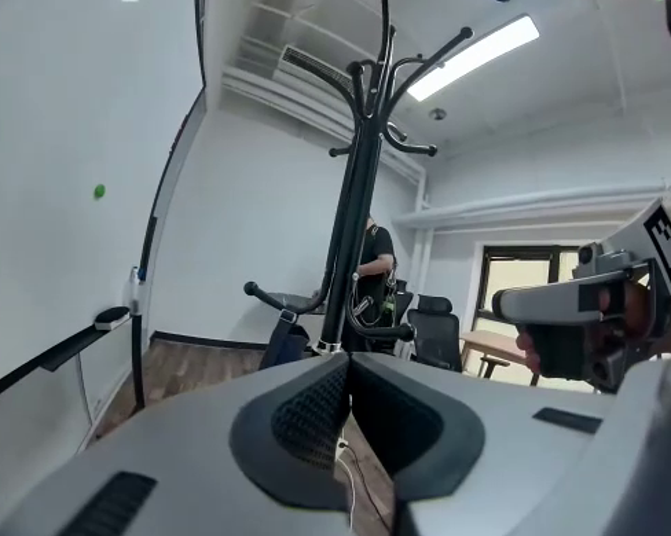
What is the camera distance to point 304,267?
8.168 feet

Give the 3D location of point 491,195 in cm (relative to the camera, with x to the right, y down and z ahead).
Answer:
(188.6, -85.7, 203.2)

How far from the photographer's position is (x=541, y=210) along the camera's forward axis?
1.42 meters

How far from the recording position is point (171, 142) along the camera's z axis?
0.54m

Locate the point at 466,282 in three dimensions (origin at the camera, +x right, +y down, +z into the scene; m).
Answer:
(1.680, 0.209, 2.381)

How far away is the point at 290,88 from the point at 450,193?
2.39 m

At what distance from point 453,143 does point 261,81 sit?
2654mm

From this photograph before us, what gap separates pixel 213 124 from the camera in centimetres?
173.5

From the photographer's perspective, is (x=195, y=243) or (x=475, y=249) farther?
(x=475, y=249)

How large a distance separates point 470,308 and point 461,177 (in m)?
1.79

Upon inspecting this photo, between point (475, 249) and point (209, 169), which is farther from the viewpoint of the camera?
point (475, 249)

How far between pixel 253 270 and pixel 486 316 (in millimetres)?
2927

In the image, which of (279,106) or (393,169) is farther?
(393,169)

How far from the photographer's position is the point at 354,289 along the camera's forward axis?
1.002 feet

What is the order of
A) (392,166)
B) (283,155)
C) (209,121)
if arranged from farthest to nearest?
(392,166) > (283,155) > (209,121)

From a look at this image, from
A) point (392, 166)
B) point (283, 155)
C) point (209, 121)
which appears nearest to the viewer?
point (209, 121)

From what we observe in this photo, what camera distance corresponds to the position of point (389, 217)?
2875 millimetres

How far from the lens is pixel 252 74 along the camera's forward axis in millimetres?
1523

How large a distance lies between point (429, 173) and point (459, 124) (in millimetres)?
884

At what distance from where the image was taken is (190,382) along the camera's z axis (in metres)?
1.39

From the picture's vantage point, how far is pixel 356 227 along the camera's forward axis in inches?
12.08

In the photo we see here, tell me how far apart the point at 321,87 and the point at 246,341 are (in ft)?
9.42

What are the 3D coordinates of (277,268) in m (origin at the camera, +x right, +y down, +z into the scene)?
(-0.663, 0.012, 2.334)
